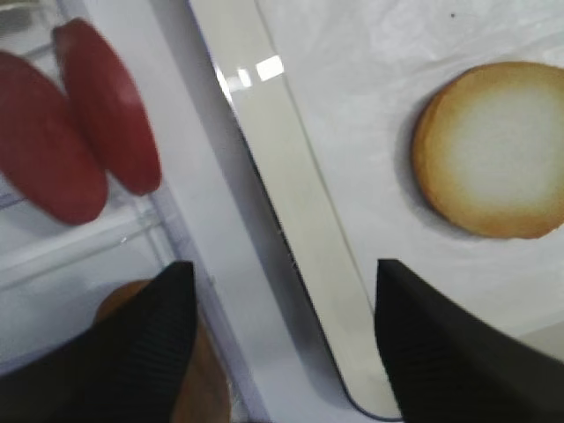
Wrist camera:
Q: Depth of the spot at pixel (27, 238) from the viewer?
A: About 25.4 centimetres.
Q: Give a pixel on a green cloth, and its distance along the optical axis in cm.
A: No green cloth in view, so I can't say.
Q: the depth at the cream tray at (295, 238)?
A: Roughly 25.0 centimetres.
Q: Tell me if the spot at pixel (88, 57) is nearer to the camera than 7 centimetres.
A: nope
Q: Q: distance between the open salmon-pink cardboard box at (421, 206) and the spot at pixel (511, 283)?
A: This photo doesn't show any open salmon-pink cardboard box.
